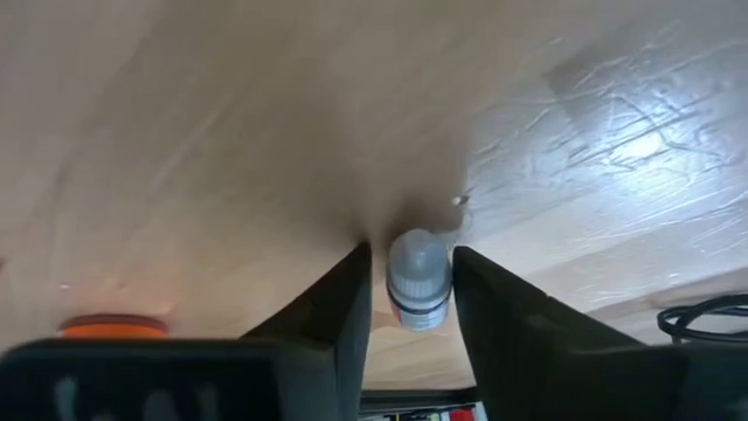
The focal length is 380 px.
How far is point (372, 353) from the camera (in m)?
0.23
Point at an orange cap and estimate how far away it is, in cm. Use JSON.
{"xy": [111, 325], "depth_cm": 12.6}
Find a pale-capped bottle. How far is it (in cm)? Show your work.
Position in the image: (417, 278)
Edge pixels: (386, 277), (450, 282)
Apparent size = √((450 − 386)² + (282 − 277)²) = 64 px
Actual size ≈ 1.7 cm
Depth = focal length × actual size / apparent size = 380 × 1.7 / 64 = 10.1 cm
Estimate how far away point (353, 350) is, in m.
0.08
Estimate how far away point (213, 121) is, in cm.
6.1
